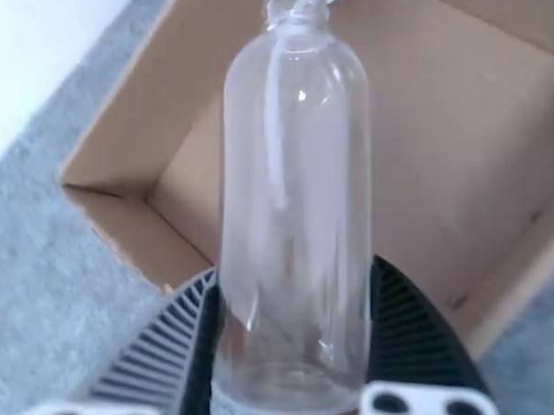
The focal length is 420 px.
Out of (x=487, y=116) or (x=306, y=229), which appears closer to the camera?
(x=306, y=229)

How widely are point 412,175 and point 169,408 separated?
14.1 cm

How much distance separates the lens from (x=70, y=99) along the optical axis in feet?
0.92

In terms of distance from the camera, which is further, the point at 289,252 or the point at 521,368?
the point at 521,368

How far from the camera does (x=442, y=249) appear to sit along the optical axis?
176 mm

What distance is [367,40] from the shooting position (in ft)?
0.63

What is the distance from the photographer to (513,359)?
150 millimetres

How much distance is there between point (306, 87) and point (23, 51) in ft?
0.82

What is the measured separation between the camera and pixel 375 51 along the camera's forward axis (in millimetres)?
191

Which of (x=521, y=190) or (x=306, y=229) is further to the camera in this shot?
(x=521, y=190)

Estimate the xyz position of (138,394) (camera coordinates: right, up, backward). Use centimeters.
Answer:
(-2.7, -3.6, -8.0)

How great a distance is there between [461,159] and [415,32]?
2.36 inches

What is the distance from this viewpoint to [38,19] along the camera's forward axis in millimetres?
272

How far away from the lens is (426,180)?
0.592 ft

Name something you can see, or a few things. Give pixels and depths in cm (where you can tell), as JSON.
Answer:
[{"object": "clear bottle", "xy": [292, 175]}, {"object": "open cardboard box", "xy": [459, 128], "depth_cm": 17.8}]

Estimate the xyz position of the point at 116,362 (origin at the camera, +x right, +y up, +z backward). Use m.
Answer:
(-0.033, -0.032, -0.085)

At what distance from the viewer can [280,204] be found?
116 millimetres
